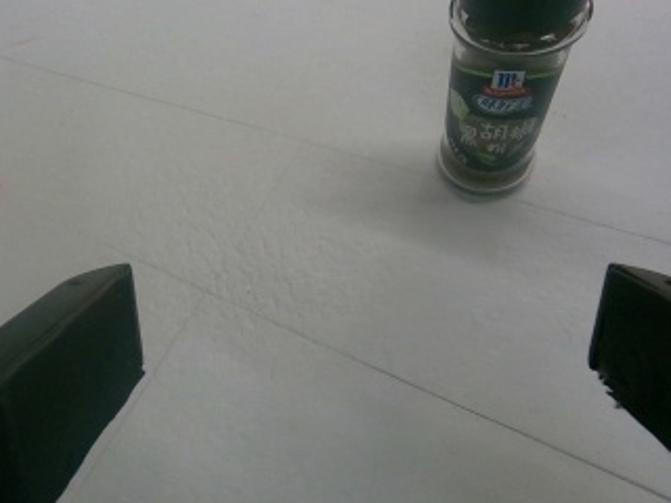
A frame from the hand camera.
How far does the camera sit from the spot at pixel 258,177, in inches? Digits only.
8.9
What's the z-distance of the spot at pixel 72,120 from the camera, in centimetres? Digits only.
26.9
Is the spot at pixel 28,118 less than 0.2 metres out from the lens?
no
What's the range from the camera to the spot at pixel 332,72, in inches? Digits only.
10.1
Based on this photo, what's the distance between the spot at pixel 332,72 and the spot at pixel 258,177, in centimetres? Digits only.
8.0
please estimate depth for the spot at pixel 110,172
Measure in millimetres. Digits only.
243
